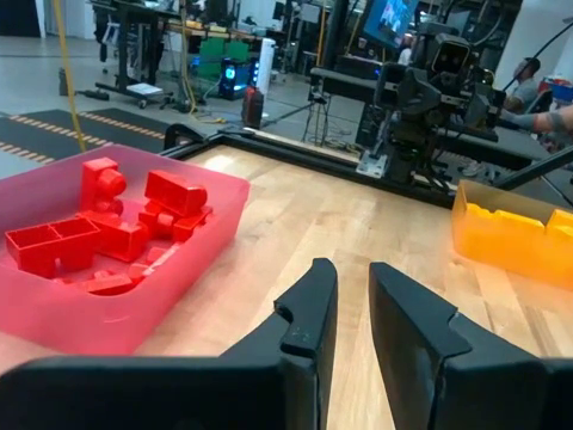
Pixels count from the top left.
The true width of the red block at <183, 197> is 0.039 metres.
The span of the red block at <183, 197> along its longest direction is 0.069 metres.
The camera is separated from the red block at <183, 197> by 0.424 metres.
